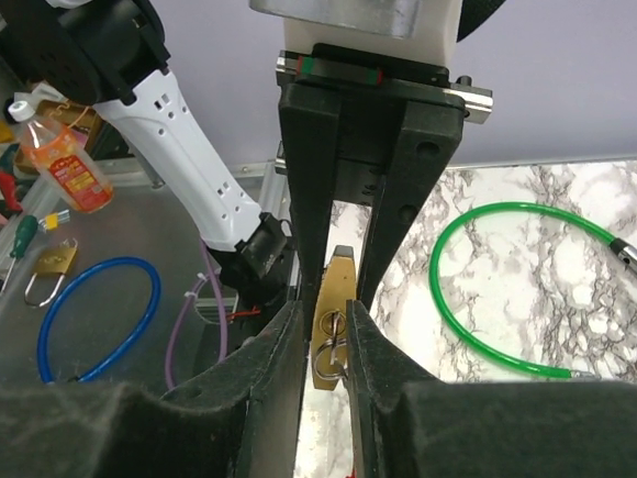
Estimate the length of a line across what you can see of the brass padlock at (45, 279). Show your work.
Real span ≈ 11.2 cm
Endpoints: (33, 306), (63, 245)
Span in pixels = sqrt((63 - 33)^2 + (306 - 245)^2) = 68 px
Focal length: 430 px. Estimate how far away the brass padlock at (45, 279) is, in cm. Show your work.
Distance from the camera = focal length * real span / span in pixels = 430 * 11.2 / 68 = 70.8 cm
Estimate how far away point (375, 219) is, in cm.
18.2
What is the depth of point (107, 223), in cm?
76.9
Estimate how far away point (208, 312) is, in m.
0.62
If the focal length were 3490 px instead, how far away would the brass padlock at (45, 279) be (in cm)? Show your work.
Distance from the camera = focal length * real span / span in pixels = 3490 * 11.2 / 68 = 574.8 cm
